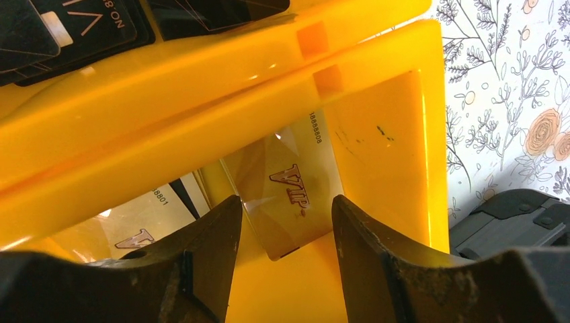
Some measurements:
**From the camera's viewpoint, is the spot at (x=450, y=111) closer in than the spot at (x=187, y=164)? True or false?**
False.

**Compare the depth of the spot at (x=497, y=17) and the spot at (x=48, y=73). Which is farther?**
The spot at (x=497, y=17), by depth.

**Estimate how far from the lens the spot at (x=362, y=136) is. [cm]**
Around 11.1 centimetres.

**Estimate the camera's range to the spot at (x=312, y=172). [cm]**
Roughly 14.8 centimetres.

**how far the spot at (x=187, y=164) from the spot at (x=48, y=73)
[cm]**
approx 9.0 centimetres

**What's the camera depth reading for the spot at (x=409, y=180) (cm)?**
Maybe 10.0 centimetres.

